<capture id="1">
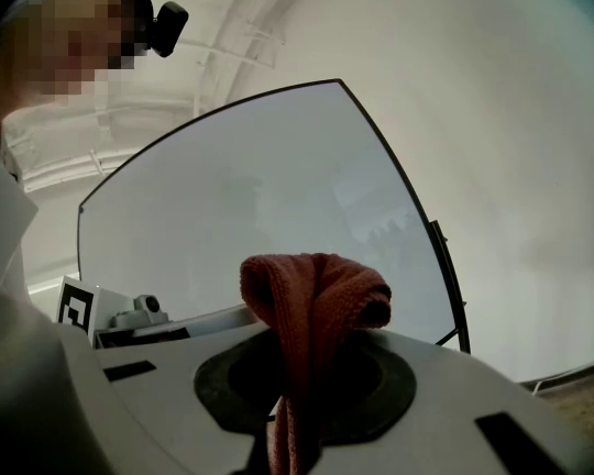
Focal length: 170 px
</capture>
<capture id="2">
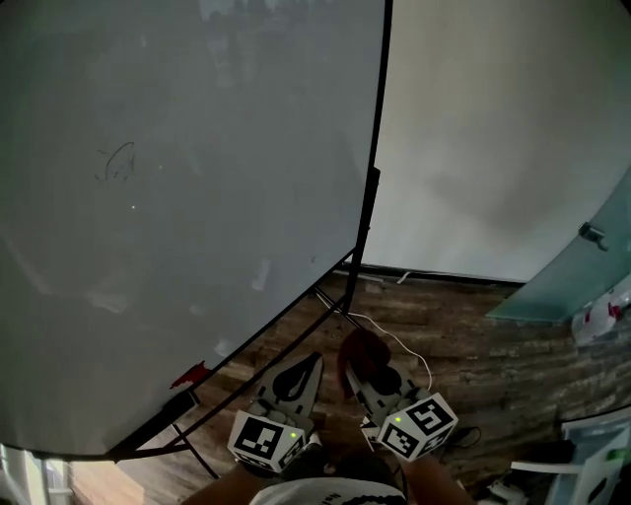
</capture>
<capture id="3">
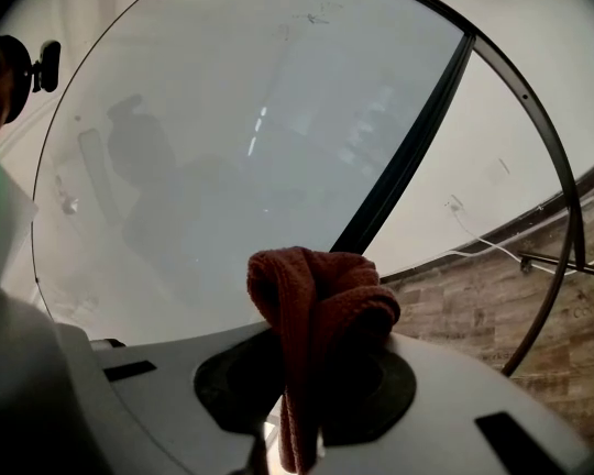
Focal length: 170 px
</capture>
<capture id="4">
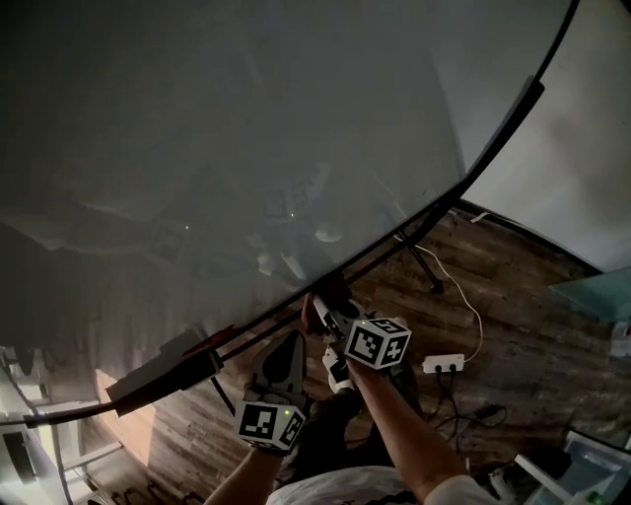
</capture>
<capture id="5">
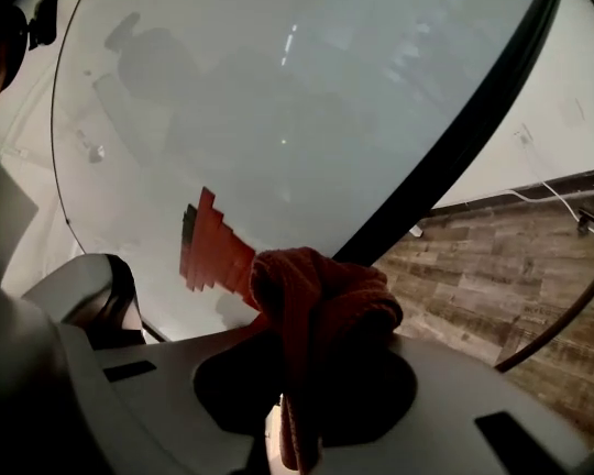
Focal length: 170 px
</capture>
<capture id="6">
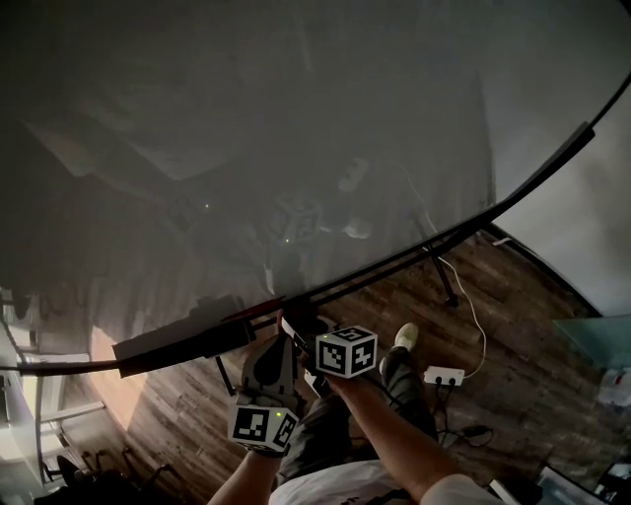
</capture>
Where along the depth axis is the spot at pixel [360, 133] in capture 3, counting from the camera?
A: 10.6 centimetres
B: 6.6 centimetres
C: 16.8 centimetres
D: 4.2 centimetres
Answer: A
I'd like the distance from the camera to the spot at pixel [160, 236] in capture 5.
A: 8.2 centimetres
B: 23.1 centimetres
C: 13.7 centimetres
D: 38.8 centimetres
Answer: C
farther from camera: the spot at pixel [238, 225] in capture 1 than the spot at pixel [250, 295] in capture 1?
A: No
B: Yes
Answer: B
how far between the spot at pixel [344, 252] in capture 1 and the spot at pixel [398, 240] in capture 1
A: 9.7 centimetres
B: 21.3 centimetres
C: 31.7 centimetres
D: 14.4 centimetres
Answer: D
